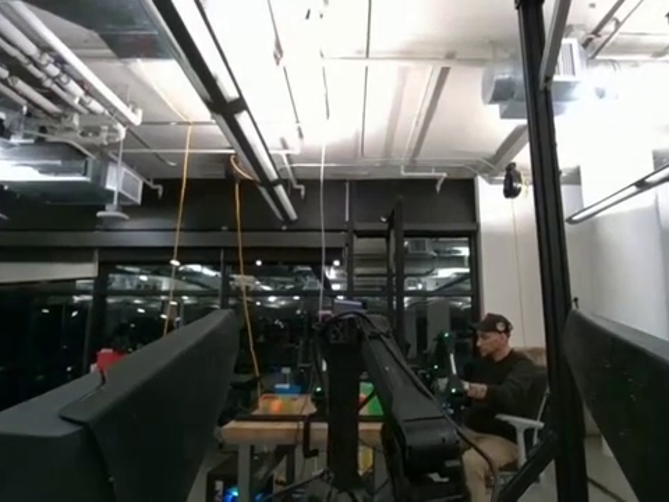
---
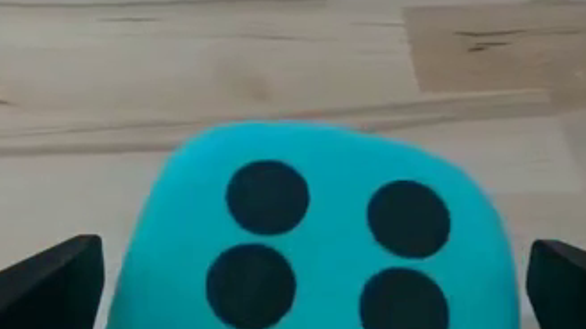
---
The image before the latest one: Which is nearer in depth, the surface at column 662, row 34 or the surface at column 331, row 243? the surface at column 662, row 34
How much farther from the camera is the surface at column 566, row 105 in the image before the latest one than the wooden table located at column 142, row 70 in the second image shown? 2.64 m
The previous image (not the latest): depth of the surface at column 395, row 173 4.77 m
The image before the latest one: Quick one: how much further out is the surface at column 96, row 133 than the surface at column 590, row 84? 1.16 m
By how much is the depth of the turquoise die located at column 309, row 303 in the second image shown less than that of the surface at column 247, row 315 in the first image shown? 4.77 m
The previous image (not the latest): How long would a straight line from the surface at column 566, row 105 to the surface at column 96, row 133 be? 3.67 m
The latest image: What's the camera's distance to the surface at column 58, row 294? 0.09 m
